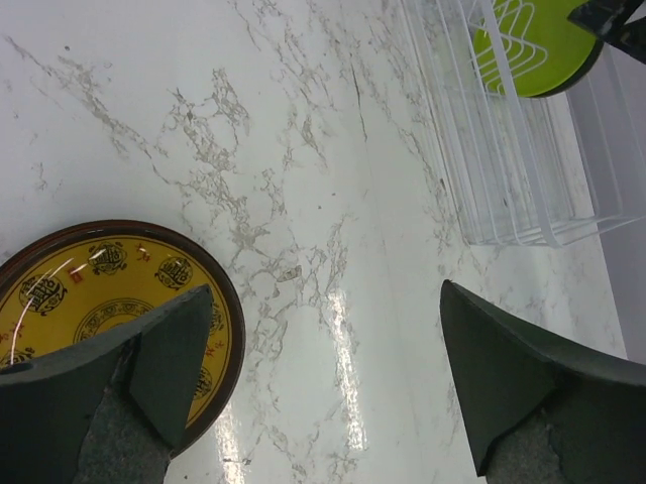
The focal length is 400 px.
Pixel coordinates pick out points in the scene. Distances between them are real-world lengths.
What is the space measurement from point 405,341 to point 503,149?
33.7 cm

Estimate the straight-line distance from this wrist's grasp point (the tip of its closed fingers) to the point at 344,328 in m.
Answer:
0.223

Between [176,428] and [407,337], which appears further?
[407,337]

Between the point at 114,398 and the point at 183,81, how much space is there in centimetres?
29.7

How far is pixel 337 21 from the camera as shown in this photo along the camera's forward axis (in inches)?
16.85

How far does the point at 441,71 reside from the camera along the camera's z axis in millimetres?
519

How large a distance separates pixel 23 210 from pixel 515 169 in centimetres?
58.0

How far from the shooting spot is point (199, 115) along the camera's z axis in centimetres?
32.1

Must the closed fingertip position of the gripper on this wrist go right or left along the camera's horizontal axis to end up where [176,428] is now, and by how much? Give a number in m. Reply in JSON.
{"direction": "left", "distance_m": 0.043}

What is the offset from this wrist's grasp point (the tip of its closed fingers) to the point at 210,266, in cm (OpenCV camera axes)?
(-8.3, -0.2, 13.4)

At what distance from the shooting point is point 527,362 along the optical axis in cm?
8.3

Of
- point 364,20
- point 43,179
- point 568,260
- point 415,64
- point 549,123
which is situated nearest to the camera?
point 43,179

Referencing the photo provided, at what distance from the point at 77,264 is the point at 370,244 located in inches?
9.93

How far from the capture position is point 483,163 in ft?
1.758

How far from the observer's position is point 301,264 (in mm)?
350

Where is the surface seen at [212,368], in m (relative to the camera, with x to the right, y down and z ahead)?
(-0.081, 0.087, 0.274)

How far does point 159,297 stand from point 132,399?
0.639 feet

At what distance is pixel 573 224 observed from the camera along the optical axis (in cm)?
65.1

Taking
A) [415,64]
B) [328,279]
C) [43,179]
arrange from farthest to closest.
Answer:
[415,64], [328,279], [43,179]

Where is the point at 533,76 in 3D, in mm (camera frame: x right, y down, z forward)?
(267, -218, 510)

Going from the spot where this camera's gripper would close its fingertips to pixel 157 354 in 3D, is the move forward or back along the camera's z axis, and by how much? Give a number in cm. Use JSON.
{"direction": "back", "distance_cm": 4.7}

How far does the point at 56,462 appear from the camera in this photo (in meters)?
0.067

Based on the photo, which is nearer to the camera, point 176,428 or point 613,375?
point 613,375

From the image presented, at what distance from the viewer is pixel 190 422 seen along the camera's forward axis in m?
0.256

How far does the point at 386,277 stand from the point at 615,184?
0.587 metres

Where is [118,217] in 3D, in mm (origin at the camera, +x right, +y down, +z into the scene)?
(-147, -18, 274)

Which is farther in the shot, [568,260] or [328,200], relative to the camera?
[568,260]
